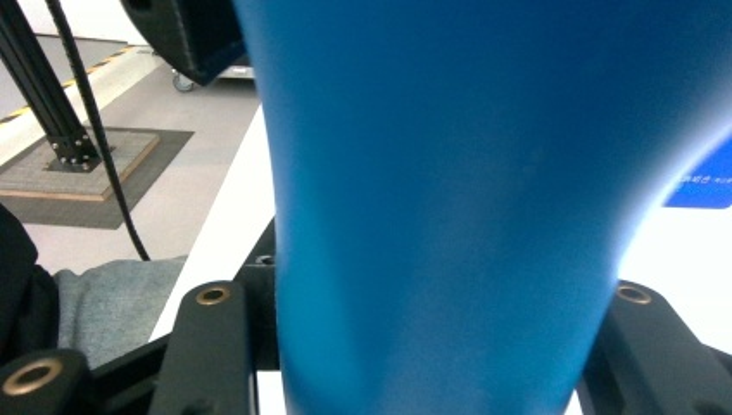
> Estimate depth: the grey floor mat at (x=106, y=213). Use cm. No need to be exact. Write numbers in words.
one hundred sixteen centimetres
